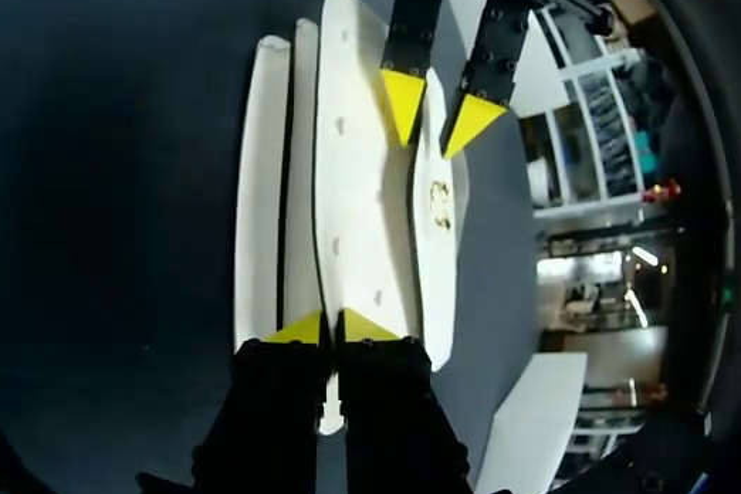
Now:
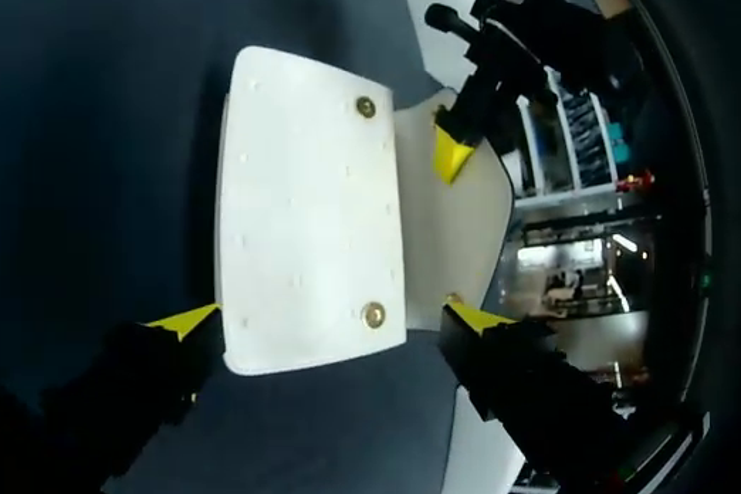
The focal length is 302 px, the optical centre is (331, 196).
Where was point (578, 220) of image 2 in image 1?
[600, 232]
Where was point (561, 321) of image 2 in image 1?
[580, 336]
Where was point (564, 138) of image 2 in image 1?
[590, 146]
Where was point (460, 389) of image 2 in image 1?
[494, 413]
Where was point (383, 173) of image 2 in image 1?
moved
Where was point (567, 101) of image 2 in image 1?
[593, 108]
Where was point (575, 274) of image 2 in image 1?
[594, 287]
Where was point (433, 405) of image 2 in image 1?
[467, 432]
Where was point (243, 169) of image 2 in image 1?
moved
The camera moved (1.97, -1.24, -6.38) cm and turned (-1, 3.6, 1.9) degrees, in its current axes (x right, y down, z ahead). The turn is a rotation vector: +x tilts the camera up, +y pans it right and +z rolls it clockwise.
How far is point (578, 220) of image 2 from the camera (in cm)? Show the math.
Same point in image 1: (600, 232)
Lens distortion: too large to triangulate
Estimated depth ≈ 195.0 cm
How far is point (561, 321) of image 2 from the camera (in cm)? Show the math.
Same point in image 1: (580, 336)
Lens distortion: too large to triangulate
Estimated depth ≈ 274.7 cm
